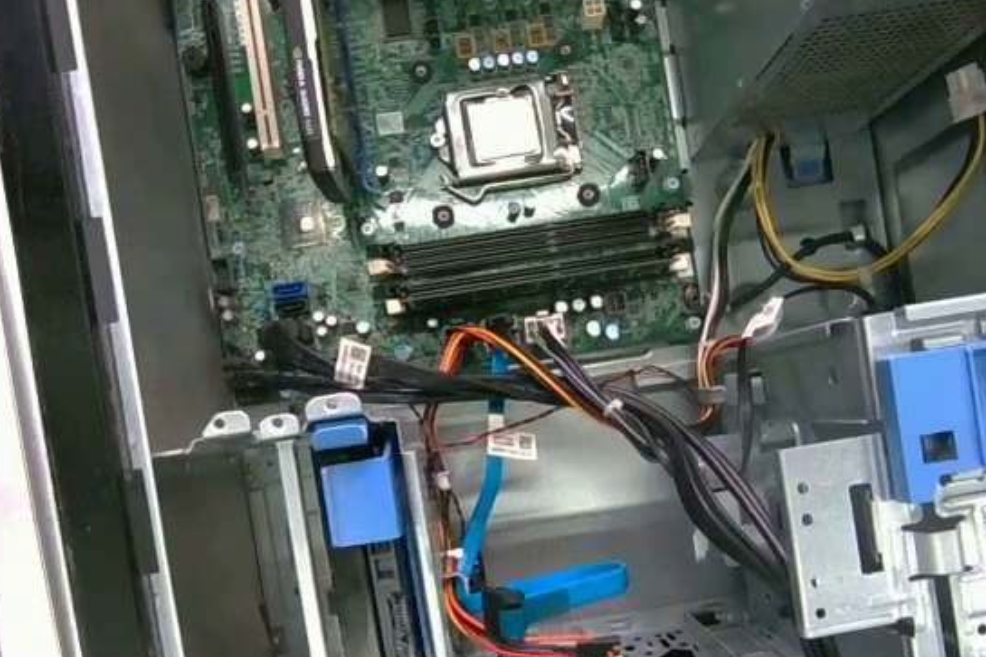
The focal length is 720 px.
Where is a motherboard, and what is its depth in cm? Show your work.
Pixel: (433, 158)
Endpoints: (199, 174), (686, 174)
Size in the image = 686 - 199 = 487 px
Physical size ≈ 25.0 cm
Distance = focal length × physical size / size in the image = 720 × 25.0 / 487 = 37.0 cm
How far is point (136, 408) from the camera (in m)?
0.21
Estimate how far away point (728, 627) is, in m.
0.37
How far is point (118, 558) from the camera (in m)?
0.21
